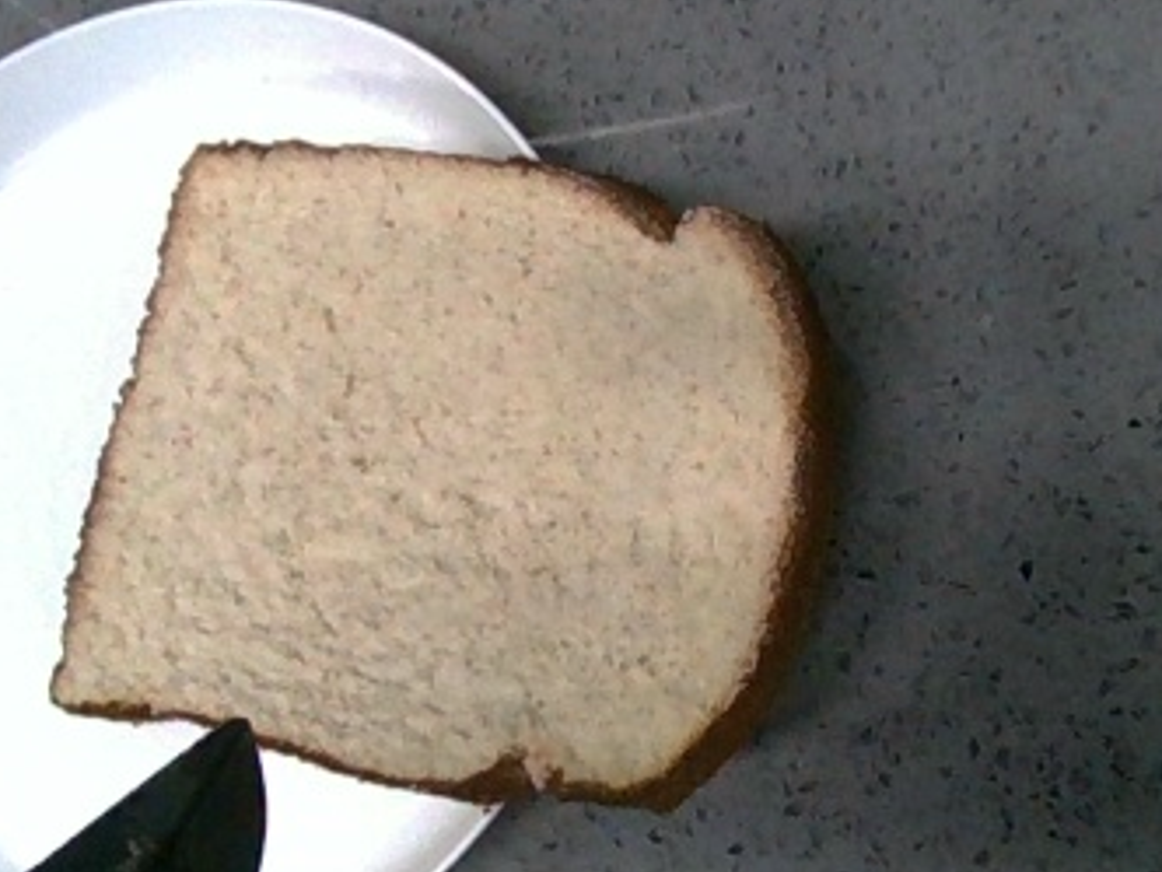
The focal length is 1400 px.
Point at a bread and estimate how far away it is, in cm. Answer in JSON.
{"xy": [460, 492], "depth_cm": 22.3}
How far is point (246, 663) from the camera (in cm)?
23.1
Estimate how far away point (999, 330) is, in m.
0.237
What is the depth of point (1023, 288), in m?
0.237
